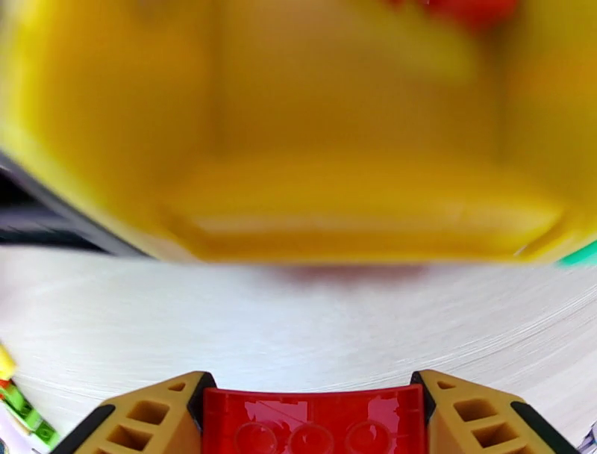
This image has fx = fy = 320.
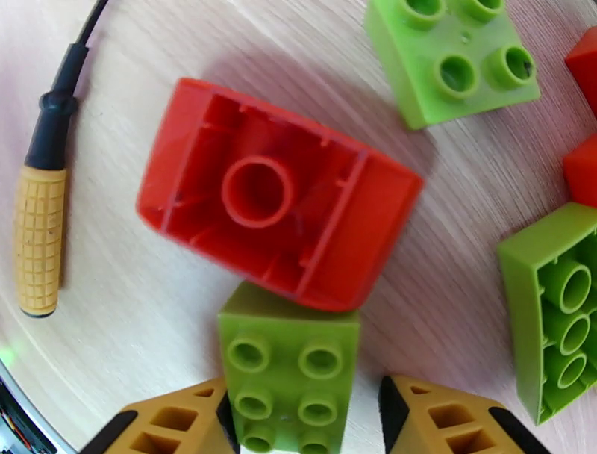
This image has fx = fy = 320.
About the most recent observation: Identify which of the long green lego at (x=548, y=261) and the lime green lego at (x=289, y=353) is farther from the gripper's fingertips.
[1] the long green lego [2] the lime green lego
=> 1
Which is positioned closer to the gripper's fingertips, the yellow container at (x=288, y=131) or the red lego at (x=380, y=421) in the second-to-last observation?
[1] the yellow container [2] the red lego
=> 2
